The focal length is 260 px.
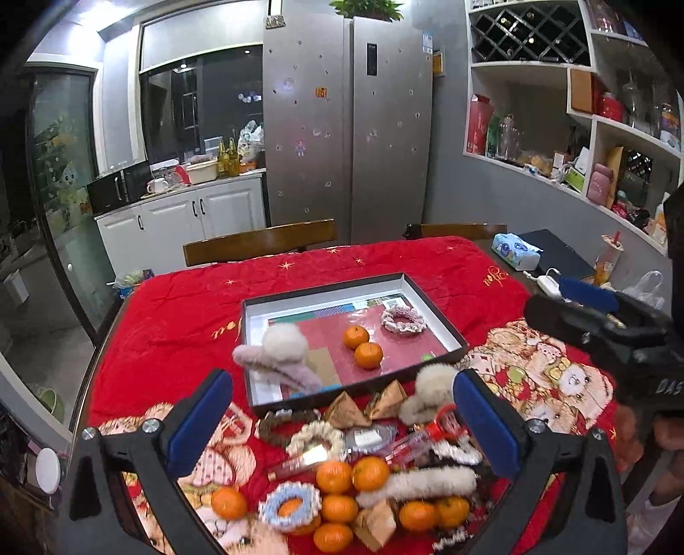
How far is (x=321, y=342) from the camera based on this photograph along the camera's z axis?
40.0 cm

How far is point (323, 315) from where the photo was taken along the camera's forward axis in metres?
0.450

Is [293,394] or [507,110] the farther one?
[507,110]

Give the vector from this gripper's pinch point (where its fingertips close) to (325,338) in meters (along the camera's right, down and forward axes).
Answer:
(-0.028, 0.036, 0.277)

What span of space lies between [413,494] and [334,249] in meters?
0.566

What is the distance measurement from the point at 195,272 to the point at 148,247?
1.381 m

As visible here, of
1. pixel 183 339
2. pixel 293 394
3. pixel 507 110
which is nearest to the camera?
pixel 293 394

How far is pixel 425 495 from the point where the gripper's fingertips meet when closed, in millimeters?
191

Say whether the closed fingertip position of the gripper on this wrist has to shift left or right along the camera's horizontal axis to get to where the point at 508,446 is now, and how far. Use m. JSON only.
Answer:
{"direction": "right", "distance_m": 0.052}

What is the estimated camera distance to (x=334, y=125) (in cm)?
108.2

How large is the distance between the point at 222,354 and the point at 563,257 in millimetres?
942

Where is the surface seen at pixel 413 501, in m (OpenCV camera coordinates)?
(0.069, 0.202, 0.188)

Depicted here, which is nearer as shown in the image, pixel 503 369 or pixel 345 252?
pixel 503 369

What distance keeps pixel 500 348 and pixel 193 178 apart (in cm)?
185.2

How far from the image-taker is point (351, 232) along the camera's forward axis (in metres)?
1.452

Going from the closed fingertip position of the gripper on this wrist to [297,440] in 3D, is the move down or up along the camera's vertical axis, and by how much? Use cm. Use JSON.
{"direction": "down", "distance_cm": 12.7}

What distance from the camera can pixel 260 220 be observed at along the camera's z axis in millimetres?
1661

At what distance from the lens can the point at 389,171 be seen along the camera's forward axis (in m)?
1.289

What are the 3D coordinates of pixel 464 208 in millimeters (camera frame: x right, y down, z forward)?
(632, -442, 1210)

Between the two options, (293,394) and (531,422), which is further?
(293,394)

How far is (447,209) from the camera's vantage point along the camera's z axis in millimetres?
1337

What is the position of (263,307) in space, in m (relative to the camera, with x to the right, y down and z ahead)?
(-0.139, 0.024, 0.445)

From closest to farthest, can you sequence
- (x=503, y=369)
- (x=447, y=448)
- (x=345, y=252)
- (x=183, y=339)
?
(x=447, y=448), (x=503, y=369), (x=183, y=339), (x=345, y=252)

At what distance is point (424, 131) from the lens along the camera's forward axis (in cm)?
119.0

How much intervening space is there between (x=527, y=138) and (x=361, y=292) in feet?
3.576

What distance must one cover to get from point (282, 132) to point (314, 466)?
50.02 inches

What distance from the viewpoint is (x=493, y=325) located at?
435 millimetres
